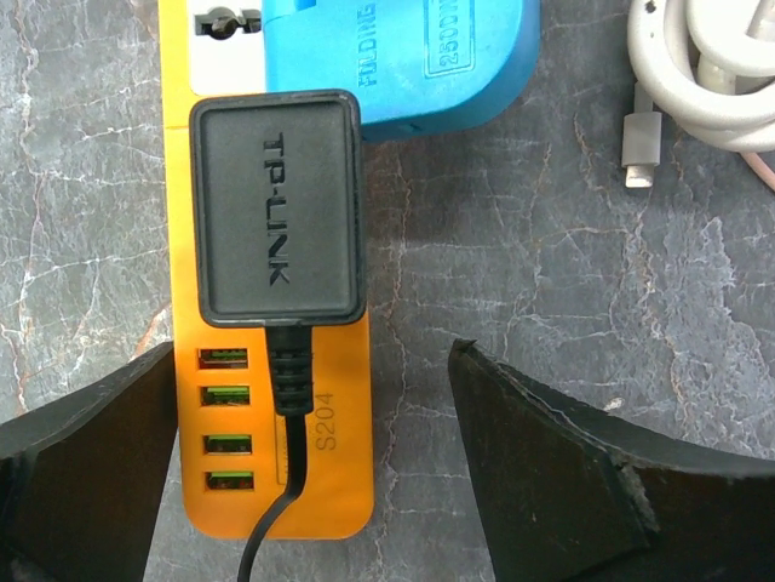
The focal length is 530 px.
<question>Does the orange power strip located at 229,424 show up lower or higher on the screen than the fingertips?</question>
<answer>Lower.</answer>
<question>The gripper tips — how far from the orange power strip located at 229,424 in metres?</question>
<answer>0.035 m.</answer>
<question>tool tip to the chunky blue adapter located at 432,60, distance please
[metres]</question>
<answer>0.084 m.</answer>
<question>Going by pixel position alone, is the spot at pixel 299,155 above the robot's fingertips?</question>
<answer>Yes.</answer>
